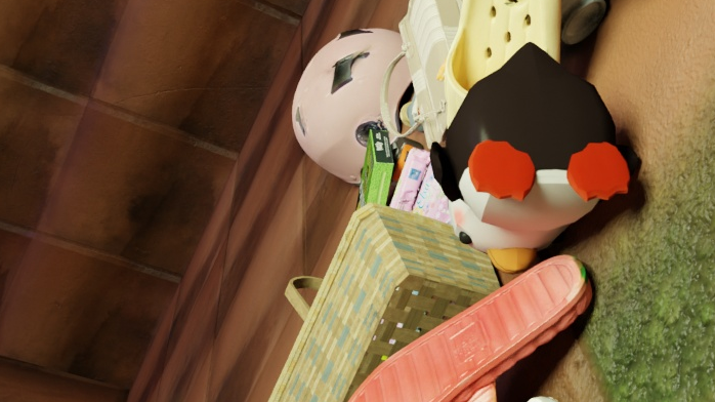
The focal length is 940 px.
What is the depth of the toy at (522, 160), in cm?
76.4
